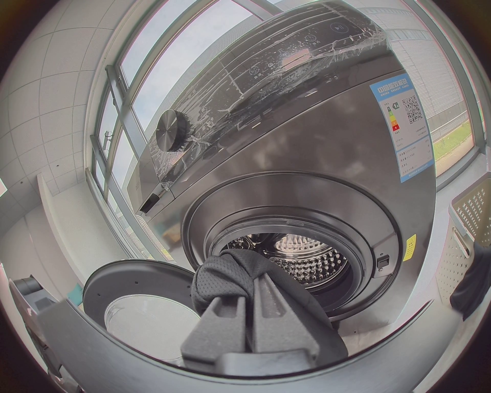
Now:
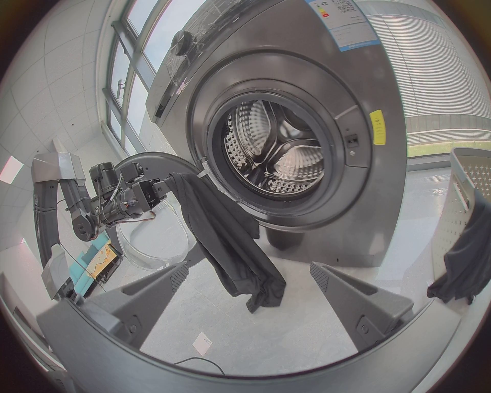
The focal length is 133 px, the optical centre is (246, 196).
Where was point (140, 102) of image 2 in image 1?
[125, 156]
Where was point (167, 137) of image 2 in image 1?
[156, 235]
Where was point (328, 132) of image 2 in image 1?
[362, 259]
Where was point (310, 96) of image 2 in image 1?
[351, 229]
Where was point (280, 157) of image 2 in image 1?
[281, 237]
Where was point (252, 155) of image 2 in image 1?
[250, 236]
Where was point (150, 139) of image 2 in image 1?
hidden
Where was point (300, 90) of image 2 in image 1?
[342, 224]
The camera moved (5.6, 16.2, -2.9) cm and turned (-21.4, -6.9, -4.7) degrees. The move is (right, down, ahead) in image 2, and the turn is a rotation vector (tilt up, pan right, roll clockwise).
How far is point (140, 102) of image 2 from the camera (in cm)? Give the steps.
Match in image 1: (125, 156)
Lens distortion: too large to triangulate
Depth ≈ 123.6 cm
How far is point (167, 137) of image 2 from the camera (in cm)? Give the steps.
Match in image 1: (156, 235)
Lens distortion: too large to triangulate
Depth ≈ 39.2 cm
